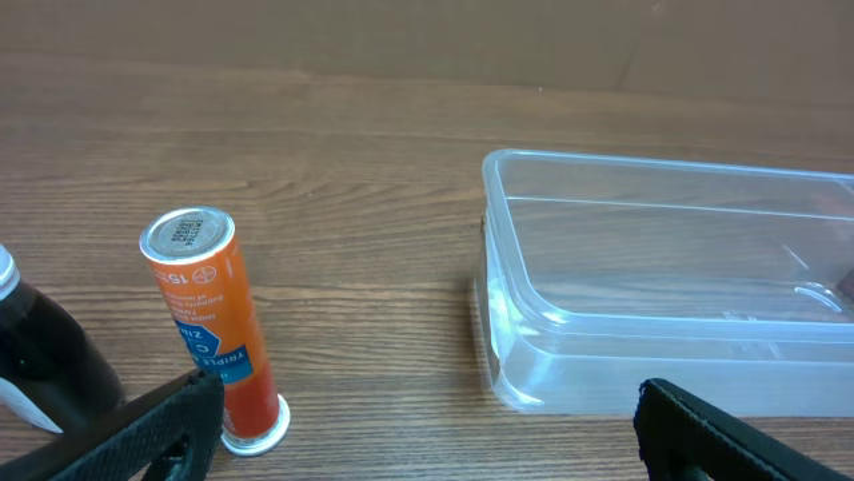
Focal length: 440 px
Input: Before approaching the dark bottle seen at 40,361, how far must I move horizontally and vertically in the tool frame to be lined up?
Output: left: 0.151 metres and down: 0.044 metres
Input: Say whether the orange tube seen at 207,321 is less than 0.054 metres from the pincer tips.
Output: no
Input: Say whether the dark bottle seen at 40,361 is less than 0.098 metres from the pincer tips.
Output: no
